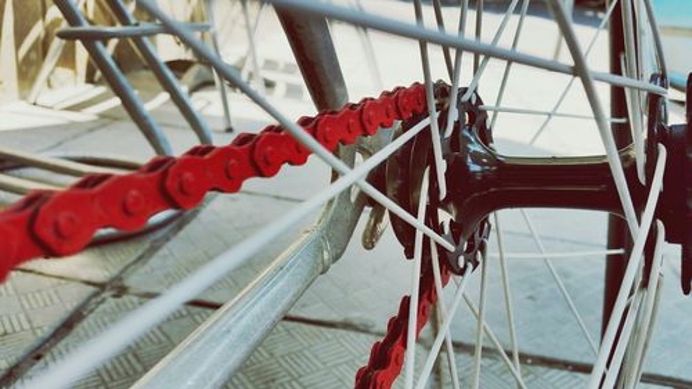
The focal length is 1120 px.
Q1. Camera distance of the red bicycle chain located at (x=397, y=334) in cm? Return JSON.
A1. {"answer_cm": 58.1}

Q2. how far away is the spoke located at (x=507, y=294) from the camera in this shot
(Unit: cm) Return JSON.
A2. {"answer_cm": 62.8}

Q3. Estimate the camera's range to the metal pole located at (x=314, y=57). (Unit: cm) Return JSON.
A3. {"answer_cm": 66.4}

